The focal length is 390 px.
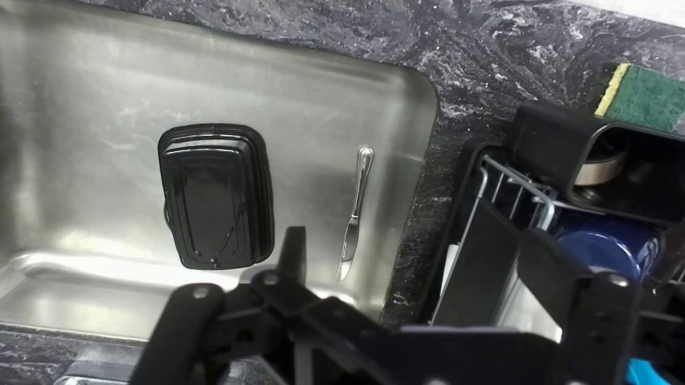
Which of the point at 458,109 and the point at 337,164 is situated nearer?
the point at 458,109

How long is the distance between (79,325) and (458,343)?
2.033ft

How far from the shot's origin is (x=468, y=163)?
378mm

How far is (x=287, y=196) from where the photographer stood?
1.944 ft

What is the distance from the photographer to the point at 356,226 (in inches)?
24.11

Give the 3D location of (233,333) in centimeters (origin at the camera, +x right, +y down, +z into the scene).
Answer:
(-3.1, 4.0, 11.2)

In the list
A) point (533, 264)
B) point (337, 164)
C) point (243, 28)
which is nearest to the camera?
point (533, 264)

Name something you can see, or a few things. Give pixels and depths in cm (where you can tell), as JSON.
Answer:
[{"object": "black dish", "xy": [213, 198], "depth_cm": 55.2}, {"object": "sponge", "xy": [647, 99], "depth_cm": 38.6}, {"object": "pan", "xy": [644, 372]}, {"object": "knife", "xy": [354, 218], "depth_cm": 60.6}, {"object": "rack", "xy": [524, 183], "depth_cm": 29.5}, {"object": "sink", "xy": [310, 101], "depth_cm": 53.0}]

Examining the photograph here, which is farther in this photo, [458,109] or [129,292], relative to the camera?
[129,292]

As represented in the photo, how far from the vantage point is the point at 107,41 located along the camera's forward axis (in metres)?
0.49

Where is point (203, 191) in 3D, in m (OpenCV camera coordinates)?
(-0.193, -0.004, 0.547)

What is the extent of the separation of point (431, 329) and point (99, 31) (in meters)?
0.56

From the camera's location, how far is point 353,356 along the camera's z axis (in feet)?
0.26

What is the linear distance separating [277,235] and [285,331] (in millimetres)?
519

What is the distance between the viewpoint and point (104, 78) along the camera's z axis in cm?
51.1

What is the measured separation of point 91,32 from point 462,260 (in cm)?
51.3

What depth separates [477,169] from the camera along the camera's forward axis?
1.218 ft

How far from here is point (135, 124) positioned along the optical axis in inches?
21.11
